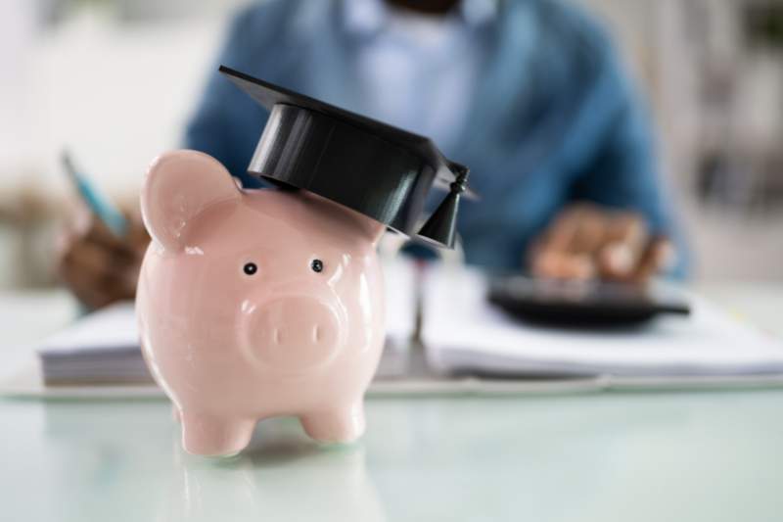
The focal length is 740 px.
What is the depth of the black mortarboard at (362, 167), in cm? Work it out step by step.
Edges: (234, 83), (466, 168)
Physical size ≈ 10.7 cm
Size in pixels = sqrt((466 - 234)^2 + (168 - 83)^2) = 247 px
Distance from the camera = focal length * physical size / size in pixels = 740 * 10.7 / 247 = 32.1 cm
